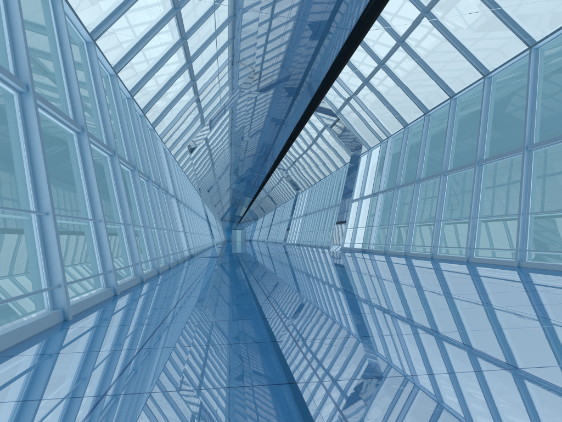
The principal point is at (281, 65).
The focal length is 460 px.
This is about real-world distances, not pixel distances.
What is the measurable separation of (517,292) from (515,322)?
197 centimetres

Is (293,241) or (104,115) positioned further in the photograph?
(293,241)

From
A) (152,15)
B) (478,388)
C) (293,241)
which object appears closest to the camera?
(478,388)

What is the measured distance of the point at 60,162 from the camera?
2417 centimetres

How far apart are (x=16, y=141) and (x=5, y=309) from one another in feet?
29.6

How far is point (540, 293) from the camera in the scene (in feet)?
16.6

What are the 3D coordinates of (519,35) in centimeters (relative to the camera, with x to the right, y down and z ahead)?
(476, -60, 928)

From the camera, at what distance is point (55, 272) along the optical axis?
4.38m

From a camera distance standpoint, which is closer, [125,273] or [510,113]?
[125,273]

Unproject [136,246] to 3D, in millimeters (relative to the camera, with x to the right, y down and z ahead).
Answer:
(-2531, 3163, 8133)

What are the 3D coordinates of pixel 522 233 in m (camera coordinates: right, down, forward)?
(4.65, 3.23, 8.94)

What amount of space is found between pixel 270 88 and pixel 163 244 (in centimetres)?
515

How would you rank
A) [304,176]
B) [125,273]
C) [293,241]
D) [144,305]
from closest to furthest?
[144,305], [125,273], [304,176], [293,241]

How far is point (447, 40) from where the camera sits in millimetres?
8494

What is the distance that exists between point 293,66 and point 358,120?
5.95 meters

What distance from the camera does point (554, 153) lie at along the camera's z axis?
3690cm

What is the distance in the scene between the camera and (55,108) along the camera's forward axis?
227 inches

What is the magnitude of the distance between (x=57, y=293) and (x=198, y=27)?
4.58 m

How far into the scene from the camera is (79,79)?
28.6m

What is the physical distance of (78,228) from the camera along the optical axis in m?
20.4

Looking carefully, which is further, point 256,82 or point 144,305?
point 256,82

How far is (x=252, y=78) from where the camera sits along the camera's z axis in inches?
390

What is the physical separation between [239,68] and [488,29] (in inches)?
188
